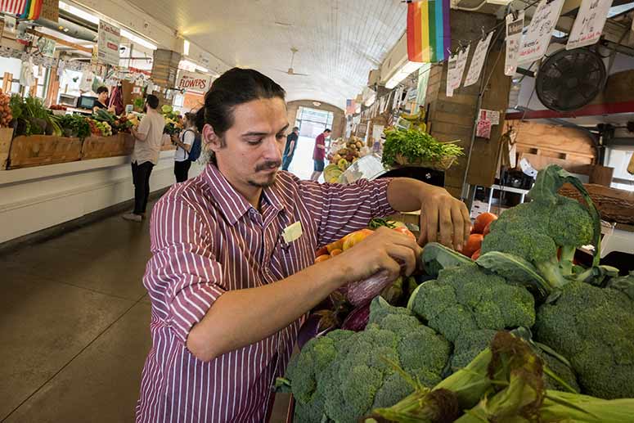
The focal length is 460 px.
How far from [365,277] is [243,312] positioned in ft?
0.97

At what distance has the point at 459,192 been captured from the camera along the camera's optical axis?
5188 mm

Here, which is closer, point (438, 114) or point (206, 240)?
point (206, 240)

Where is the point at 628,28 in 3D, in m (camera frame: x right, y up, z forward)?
(2.96, 1.74, 4.40)

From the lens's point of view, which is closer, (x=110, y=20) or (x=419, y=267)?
(x=419, y=267)

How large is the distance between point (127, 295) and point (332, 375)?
373 cm

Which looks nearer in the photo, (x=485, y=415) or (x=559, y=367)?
(x=485, y=415)

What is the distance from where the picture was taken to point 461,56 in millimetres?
3930

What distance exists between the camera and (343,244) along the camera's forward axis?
6.37 ft

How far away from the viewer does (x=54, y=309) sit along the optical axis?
355cm

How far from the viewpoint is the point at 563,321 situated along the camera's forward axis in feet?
2.55

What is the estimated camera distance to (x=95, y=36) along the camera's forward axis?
11.8 m

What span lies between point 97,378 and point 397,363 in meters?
2.64

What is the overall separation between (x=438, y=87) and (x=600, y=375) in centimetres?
482

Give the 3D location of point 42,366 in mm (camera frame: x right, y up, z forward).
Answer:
(-1672, -948, 2830)

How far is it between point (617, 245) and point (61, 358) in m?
3.29

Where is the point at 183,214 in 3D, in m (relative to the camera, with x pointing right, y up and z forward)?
(-0.32, -0.01, 1.13)

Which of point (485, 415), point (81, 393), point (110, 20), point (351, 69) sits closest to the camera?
point (485, 415)

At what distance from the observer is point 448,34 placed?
4.07 metres

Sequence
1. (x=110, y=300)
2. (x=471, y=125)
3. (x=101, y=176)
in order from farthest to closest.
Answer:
1. (x=101, y=176)
2. (x=471, y=125)
3. (x=110, y=300)

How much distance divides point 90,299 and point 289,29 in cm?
1031

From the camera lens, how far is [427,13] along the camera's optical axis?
4.18 meters

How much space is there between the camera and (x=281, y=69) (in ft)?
63.5
